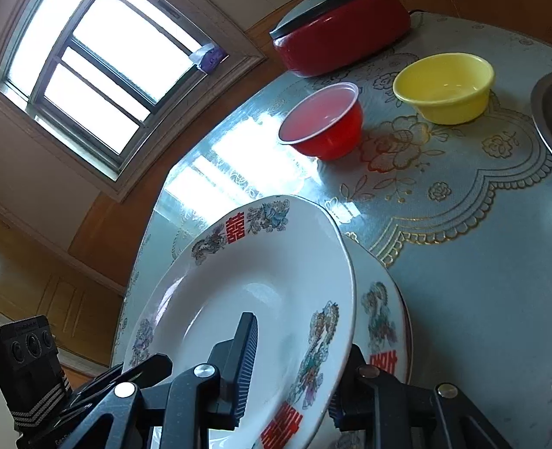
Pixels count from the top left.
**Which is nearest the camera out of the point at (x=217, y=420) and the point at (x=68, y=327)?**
point at (x=217, y=420)

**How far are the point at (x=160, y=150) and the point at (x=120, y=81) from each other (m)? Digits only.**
0.55

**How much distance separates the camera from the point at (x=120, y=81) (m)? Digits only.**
1.26

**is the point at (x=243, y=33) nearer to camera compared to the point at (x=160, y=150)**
yes

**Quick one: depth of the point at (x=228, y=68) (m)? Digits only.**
1.26

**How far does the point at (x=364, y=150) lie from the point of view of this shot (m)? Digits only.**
0.28

